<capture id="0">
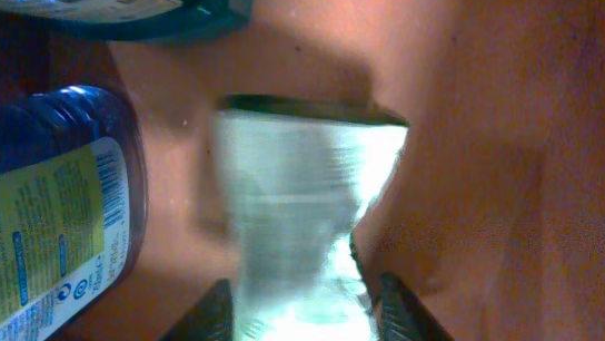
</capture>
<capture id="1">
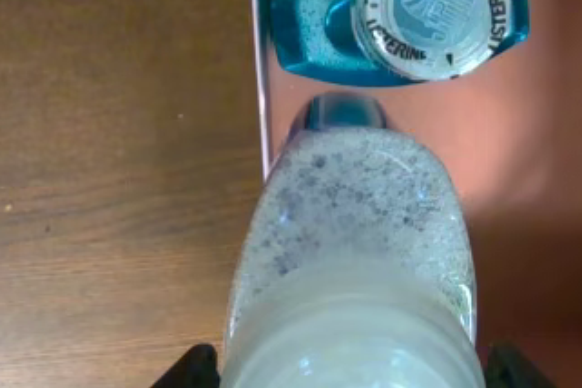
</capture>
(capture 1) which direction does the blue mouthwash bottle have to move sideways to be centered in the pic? left
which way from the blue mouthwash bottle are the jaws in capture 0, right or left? right
